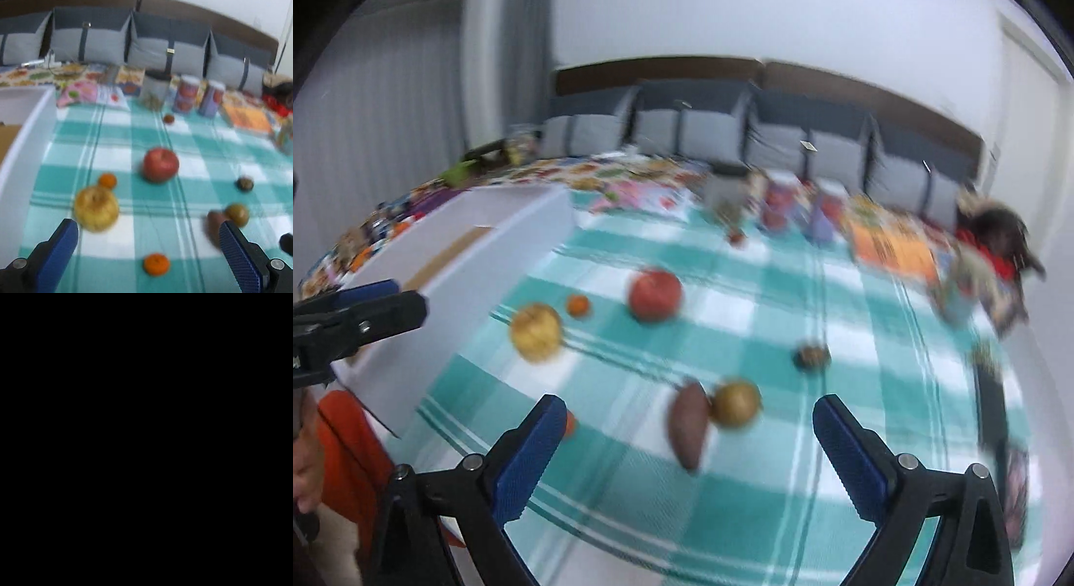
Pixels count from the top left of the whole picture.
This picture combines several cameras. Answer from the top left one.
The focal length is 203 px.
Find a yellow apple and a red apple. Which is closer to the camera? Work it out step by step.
Yellow apple: pixel (97, 208), depth ≈ 26.1 cm
Red apple: pixel (161, 164), depth ≈ 35.6 cm
Comparison: 26.1 < 35.6
Closer to the camera: yellow apple
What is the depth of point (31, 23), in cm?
101.0
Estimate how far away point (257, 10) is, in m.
1.212
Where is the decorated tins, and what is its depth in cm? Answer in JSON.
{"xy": [185, 94], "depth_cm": 59.1}
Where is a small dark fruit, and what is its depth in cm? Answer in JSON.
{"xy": [244, 183], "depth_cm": 40.4}
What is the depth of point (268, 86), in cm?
130.2
